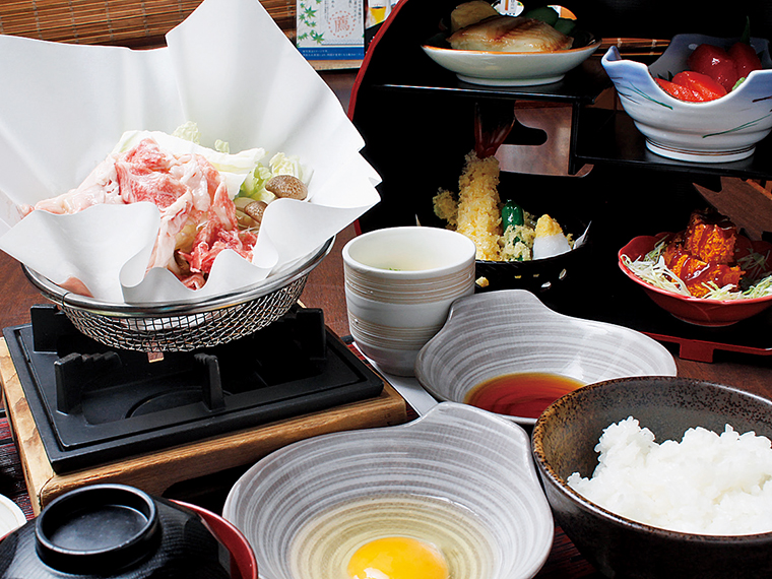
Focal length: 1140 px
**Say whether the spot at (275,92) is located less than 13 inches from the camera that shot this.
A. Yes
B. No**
B

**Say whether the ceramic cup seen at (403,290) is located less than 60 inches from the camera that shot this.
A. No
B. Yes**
B

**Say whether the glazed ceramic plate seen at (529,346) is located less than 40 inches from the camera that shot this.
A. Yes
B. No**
A

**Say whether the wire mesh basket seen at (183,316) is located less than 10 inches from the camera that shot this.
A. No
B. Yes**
A

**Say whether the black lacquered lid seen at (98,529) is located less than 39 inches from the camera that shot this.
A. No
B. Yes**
B

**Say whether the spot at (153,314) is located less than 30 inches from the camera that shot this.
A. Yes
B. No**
A

